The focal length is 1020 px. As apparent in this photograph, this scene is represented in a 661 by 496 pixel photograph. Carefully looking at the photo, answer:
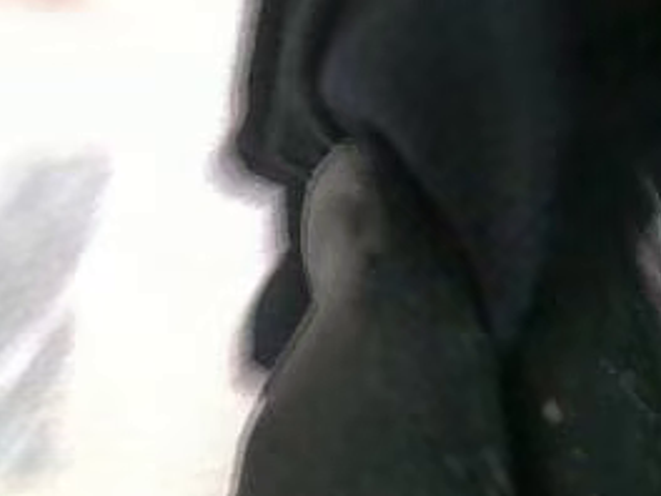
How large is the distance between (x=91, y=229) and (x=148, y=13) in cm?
17.7

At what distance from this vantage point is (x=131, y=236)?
0.75 metres

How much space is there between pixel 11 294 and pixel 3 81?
0.546 ft

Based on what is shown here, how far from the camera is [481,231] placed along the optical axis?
0.07 metres

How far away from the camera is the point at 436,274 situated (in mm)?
65

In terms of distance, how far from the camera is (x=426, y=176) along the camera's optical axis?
71 millimetres

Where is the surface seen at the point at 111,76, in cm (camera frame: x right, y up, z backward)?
(-16.6, 13.1, -77.8)

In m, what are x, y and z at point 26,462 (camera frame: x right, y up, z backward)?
(-0.199, -0.139, -0.706)

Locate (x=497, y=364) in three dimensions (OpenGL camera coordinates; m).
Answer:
(0.010, -0.007, -0.062)

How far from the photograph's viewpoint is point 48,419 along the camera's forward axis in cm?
71.3

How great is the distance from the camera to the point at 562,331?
6.1 centimetres

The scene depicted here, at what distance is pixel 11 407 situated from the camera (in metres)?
0.71

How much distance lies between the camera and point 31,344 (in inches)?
28.35

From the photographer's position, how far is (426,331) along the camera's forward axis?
6.1 centimetres
